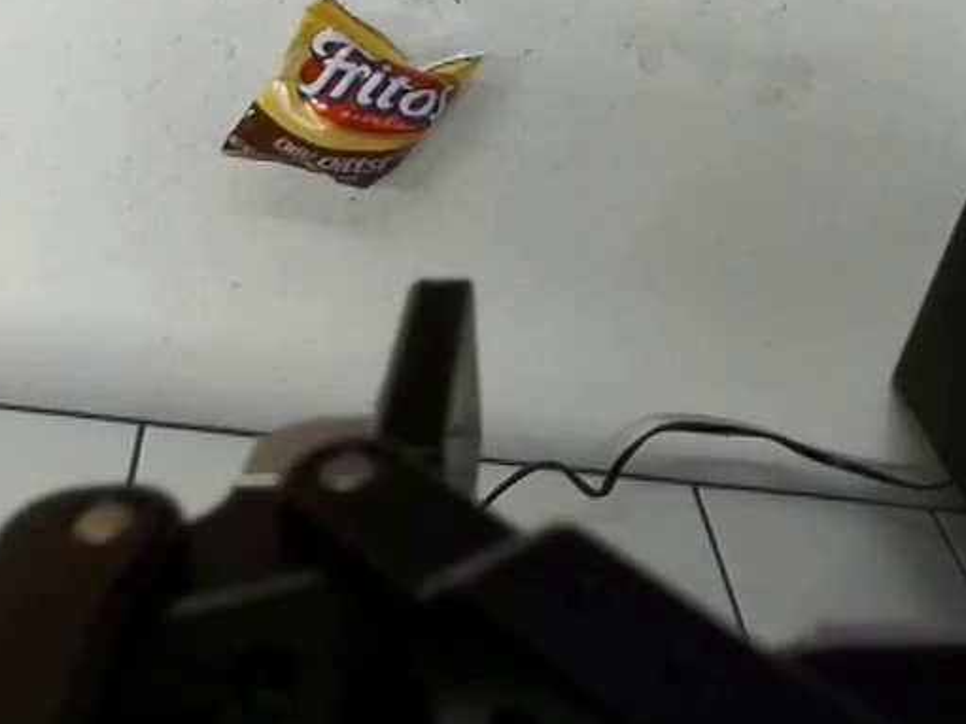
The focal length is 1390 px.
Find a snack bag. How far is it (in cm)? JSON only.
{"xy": [352, 103], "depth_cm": 82.1}
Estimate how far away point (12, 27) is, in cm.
80.8
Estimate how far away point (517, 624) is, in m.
0.089
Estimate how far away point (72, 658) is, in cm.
9.3
